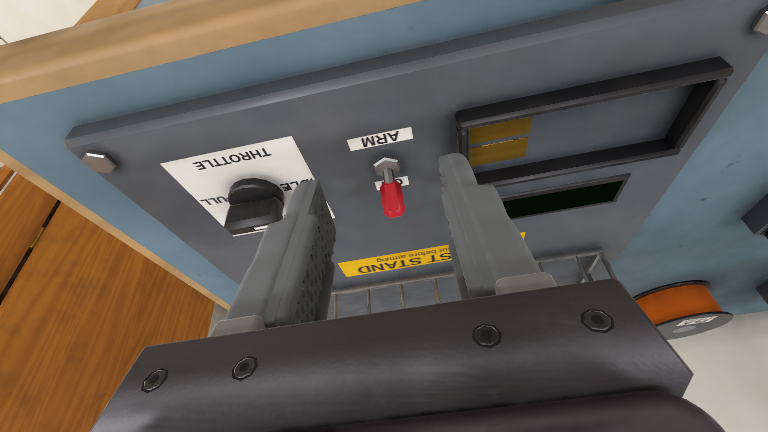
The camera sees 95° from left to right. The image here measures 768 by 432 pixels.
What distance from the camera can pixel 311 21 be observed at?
0.15 meters

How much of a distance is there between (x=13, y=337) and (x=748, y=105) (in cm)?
163.0

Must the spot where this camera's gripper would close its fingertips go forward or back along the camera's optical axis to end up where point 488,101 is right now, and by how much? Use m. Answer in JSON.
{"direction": "forward", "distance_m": 0.019}

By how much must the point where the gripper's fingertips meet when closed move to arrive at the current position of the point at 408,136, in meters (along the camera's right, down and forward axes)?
(0.013, -0.033, 0.032)

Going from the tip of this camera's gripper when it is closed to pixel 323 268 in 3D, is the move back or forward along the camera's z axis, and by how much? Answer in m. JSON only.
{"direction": "back", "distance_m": 0.022}

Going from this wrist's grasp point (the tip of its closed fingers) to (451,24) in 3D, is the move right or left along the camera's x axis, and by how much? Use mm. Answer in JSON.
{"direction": "right", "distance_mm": 30}

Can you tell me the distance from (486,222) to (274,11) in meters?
0.12

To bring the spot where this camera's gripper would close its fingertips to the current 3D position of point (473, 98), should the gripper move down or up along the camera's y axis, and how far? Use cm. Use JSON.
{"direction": "up", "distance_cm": 4.8}

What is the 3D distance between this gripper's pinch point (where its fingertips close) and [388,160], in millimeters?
44

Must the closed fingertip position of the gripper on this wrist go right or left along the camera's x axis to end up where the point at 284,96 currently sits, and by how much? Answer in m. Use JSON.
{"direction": "left", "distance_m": 0.046}

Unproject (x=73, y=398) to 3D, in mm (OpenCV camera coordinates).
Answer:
(-1035, 608, 1176)

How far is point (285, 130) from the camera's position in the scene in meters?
0.18

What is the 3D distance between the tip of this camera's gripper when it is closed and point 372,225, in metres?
0.10

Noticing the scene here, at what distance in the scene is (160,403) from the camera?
2.41 inches

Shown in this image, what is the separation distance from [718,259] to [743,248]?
2.4 centimetres

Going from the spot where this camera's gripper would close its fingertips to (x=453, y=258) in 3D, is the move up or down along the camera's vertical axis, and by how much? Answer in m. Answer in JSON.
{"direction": "down", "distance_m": 0.024}

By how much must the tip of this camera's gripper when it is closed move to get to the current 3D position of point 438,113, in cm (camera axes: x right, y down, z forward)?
(2.7, -4.2, 2.2)

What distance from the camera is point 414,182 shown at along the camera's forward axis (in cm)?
21.6

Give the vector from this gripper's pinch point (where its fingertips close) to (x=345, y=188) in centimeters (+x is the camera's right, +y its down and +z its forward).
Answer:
(-2.4, -0.8, 6.2)

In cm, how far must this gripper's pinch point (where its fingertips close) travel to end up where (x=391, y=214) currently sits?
4.0
